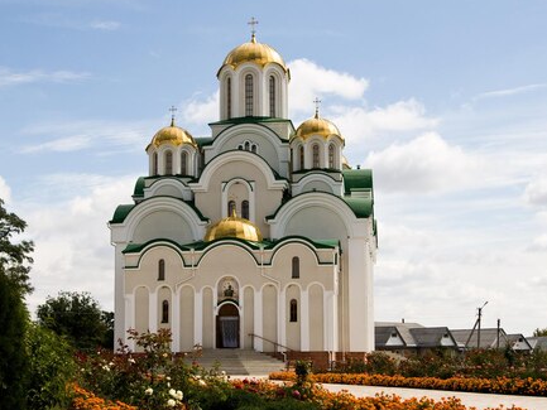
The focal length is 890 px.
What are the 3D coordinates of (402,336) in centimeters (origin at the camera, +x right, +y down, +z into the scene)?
(974, 993, 6748)

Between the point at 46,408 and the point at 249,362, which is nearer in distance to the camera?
the point at 46,408

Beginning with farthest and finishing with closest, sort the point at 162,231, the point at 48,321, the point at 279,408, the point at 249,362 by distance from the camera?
the point at 162,231
the point at 249,362
the point at 48,321
the point at 279,408

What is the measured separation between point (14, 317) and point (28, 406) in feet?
5.74

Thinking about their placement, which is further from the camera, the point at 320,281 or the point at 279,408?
the point at 320,281

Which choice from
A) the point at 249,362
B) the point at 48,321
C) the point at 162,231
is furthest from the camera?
the point at 162,231

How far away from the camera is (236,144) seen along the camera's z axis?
133 ft

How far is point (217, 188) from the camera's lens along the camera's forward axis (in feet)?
128

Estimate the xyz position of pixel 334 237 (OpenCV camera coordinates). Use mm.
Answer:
(2545, 1380, 37488)

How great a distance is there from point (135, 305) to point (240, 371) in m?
6.33

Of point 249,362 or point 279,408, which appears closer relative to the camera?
point 279,408

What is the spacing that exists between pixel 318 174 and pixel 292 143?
84.4 inches

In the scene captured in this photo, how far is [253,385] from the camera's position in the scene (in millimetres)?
15543

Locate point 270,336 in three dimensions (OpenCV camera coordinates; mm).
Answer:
(-99, 5145, 34850)

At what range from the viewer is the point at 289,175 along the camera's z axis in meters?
40.6

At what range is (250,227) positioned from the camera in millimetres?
36292

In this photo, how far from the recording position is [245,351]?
111ft

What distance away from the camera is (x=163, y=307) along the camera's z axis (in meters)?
35.6

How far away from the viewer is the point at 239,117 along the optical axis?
136 feet

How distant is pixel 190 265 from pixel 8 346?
26085 millimetres

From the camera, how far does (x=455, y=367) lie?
23198mm

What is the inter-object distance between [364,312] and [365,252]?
2.52m

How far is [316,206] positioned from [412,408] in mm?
26012
